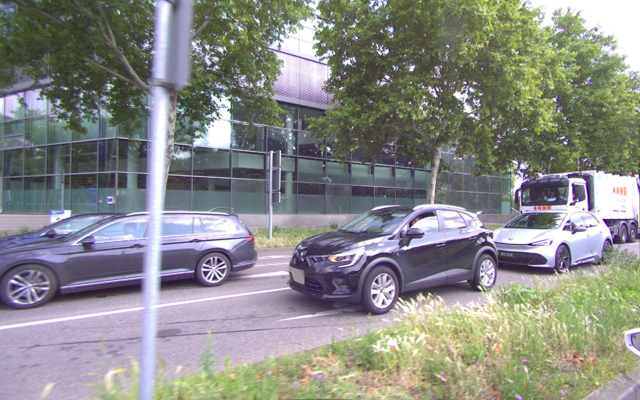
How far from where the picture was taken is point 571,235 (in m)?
8.50

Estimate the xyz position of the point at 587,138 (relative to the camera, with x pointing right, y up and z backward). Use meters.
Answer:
(19.49, 4.51, -24.14)

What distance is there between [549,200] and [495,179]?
37.5 meters

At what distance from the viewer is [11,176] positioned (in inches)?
1013

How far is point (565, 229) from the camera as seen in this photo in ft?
28.6

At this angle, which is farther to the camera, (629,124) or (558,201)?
(629,124)

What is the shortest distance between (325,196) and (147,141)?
947 inches

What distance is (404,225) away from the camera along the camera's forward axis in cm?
220

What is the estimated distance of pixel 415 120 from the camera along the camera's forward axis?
2.12 meters

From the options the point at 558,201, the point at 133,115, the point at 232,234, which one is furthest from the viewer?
the point at 558,201

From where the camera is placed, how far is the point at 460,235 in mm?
5600

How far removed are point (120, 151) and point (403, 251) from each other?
39.4 metres

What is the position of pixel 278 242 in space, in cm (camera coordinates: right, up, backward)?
(-97, -86, -727)

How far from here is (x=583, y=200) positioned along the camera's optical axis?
15.4 m

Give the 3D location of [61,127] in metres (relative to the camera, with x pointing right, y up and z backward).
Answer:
(-37.76, 10.40, -47.56)

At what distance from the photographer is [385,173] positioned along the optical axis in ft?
132

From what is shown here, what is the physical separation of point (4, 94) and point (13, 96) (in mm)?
1853

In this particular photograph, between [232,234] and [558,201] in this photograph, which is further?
[558,201]

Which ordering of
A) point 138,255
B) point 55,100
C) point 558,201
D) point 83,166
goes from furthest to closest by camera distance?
point 83,166
point 558,201
point 55,100
point 138,255

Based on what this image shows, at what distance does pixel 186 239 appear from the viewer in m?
6.22

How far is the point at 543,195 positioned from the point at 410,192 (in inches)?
728

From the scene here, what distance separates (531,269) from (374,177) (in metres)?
35.0

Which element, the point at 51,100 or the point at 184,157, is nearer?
the point at 51,100
